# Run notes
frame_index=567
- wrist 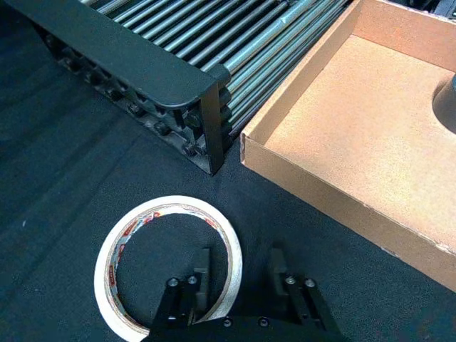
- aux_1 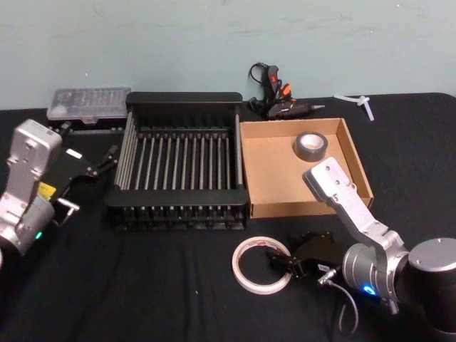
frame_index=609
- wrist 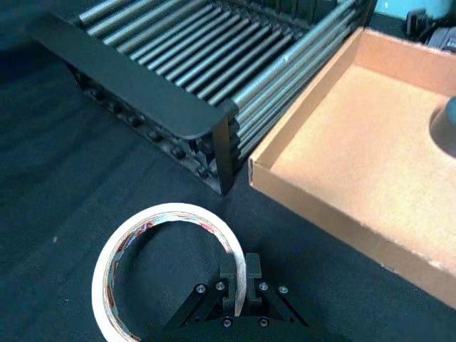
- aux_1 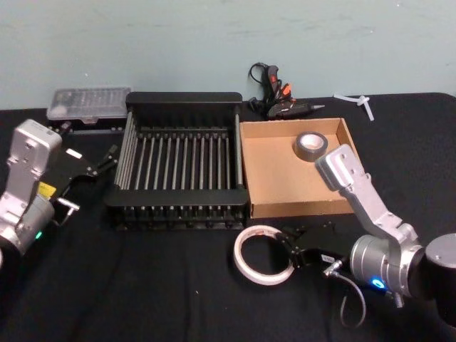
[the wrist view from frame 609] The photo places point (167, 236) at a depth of 22.0 cm.
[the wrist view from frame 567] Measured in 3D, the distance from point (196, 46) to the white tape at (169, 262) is 20.7 cm.
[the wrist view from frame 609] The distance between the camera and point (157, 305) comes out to 19.3 cm.
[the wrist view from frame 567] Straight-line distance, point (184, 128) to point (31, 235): 13.4 cm.
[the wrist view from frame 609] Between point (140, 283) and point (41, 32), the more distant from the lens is point (41, 32).
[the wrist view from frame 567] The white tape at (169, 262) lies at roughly 18.6 cm from the camera.
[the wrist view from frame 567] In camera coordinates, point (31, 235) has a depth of 19.8 cm.
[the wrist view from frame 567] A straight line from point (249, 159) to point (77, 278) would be 14.1 cm long.
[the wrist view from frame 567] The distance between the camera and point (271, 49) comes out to 19.1 cm.
